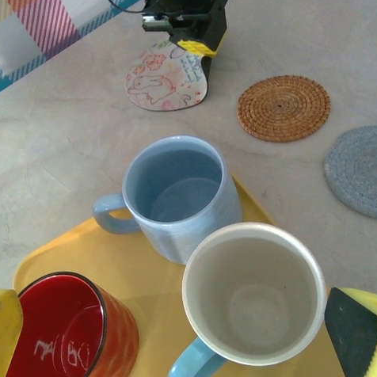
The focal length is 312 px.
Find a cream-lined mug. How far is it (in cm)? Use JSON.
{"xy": [252, 294], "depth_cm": 27.0}
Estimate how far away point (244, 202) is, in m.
0.32
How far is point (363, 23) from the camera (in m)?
0.42
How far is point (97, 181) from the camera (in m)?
0.40
